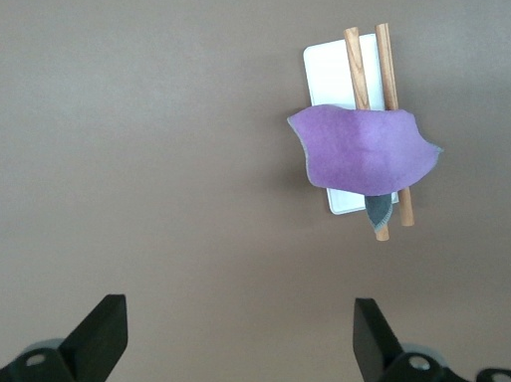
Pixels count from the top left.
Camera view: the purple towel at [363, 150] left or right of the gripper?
right
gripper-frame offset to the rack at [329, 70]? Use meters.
right: 0.10 m; up: 0.17 m; forward: 0.38 m
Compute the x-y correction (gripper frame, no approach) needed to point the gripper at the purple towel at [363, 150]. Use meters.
right: 0.12 m; up: 0.07 m
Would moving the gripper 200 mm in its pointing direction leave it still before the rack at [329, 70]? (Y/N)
Y
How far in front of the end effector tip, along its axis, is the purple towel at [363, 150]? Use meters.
around 0.26 m
